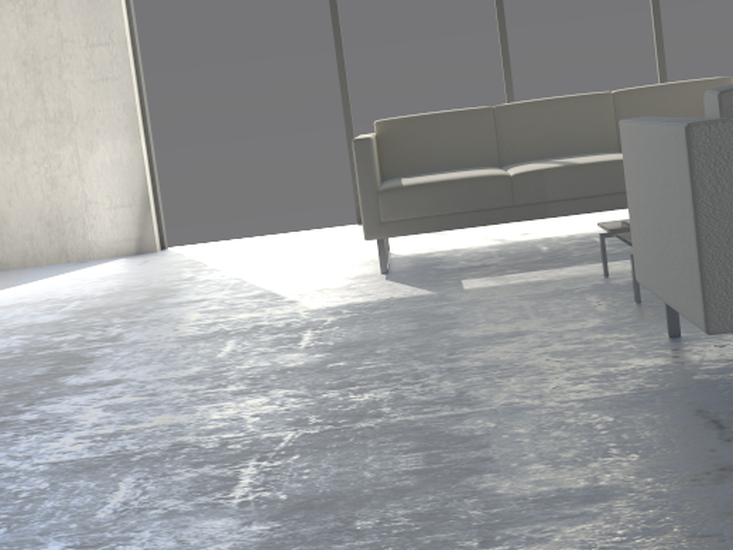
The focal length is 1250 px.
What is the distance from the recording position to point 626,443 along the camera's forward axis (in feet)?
8.00

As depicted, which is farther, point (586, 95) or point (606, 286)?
point (586, 95)

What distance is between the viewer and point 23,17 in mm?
7656

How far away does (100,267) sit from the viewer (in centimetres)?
727

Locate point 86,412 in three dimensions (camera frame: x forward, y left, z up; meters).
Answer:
(3.37, 0.74, -0.36)

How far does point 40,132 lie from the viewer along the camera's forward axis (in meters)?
7.75

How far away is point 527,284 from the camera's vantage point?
4583 mm

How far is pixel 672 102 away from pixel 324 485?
3.94 meters

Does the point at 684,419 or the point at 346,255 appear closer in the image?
the point at 684,419

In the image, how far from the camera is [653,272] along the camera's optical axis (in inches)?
121

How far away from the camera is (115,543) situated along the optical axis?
2238 mm

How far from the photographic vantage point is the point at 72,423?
10.7ft

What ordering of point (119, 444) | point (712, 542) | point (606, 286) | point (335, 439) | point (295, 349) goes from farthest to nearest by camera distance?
1. point (606, 286)
2. point (295, 349)
3. point (119, 444)
4. point (335, 439)
5. point (712, 542)

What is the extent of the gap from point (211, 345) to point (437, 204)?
1.53 m

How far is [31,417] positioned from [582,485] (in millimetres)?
1734

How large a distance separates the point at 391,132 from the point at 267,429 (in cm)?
318

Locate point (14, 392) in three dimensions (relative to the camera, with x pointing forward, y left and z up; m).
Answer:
(3.78, 1.05, -0.35)

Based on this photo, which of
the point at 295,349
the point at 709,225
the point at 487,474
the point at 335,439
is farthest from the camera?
the point at 295,349

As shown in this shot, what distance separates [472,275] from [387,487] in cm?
272

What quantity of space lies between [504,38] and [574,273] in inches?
133

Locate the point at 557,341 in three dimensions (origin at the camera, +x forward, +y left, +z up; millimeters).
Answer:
(3494, -532, -185)

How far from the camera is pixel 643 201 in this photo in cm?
309

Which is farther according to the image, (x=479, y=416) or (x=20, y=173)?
(x=20, y=173)
